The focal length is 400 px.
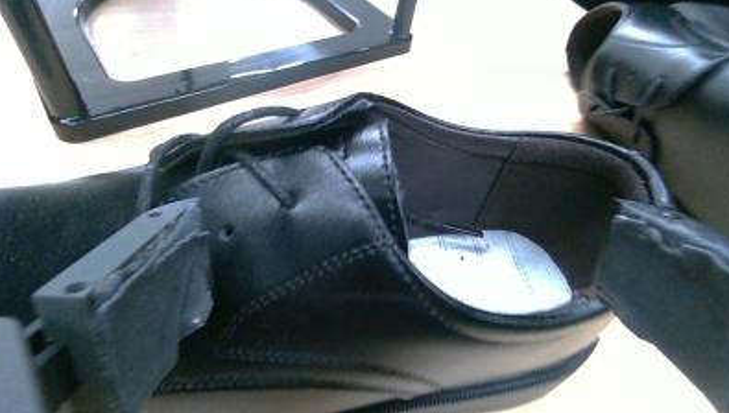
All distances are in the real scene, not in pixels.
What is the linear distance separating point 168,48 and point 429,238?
24.3 cm

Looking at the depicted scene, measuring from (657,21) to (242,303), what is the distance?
310mm

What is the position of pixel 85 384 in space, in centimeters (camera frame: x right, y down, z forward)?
(-4.2, 2.7, 5.9)

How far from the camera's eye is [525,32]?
0.408 metres

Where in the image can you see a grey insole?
[493,270]

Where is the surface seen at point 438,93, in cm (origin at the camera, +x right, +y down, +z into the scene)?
(5.7, -8.8, 31.2)

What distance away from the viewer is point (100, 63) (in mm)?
253

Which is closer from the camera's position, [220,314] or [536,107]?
[220,314]

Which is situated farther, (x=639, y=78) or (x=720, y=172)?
(x=639, y=78)

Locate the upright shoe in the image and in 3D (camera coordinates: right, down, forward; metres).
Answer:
[358, 262], at (-0.001, 0.013, 0.090)

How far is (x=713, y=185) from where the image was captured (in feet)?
0.728

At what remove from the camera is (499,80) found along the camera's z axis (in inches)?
13.29

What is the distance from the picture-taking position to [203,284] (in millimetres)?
87

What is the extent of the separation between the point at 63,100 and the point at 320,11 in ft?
0.757

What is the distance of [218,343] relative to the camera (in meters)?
0.093

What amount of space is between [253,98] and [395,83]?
0.109m

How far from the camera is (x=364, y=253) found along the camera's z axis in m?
0.090

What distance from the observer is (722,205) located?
22.1 centimetres

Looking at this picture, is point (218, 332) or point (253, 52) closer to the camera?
point (218, 332)
